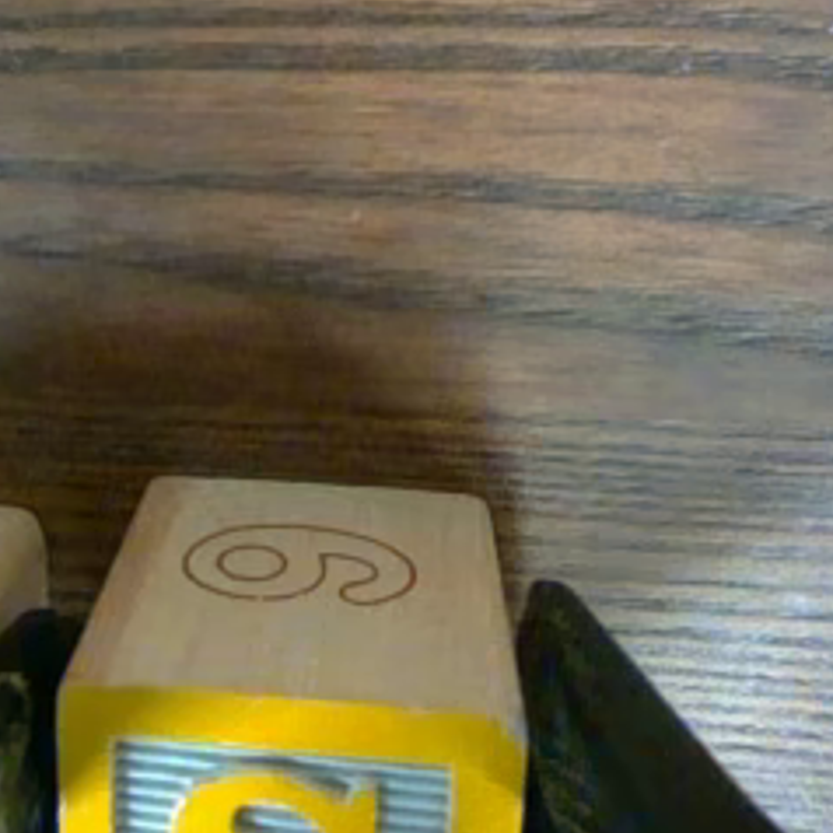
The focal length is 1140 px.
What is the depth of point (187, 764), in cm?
7.4
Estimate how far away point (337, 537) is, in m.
0.091
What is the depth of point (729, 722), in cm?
10.3
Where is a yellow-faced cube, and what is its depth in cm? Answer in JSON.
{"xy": [288, 691], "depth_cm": 7.3}
